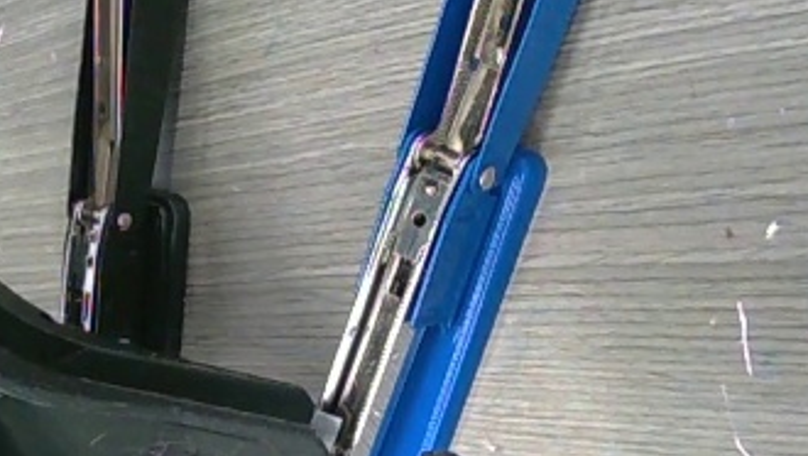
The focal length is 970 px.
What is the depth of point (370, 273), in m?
0.24
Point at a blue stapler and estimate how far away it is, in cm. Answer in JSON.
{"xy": [463, 190], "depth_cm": 23.0}
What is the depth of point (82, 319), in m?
0.33
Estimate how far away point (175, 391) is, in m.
0.25
